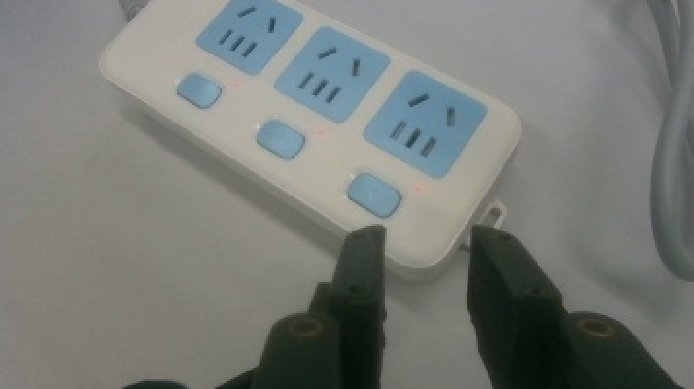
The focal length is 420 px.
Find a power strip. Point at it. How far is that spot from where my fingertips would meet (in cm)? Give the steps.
Where the fingertips would meet: pixel (423, 256), depth ~ 11.2 cm
Power strip: pixel (310, 123), depth ~ 15.7 cm
Ahead = object depth - fingertip depth = 15.7 - 11.2 = 4.5 cm
Right of the fingertips ~ -3.8 cm
Down from the fingertips ~ -4.7 cm
Distance = sqrt(ahead**2 + right**2 + down**2) = sqrt(4.5**2 + (-3.8)**2 + (-4.7)**2) = 7.5 cm
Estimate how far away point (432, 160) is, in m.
0.149
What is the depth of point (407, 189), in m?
0.147
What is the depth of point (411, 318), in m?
0.163
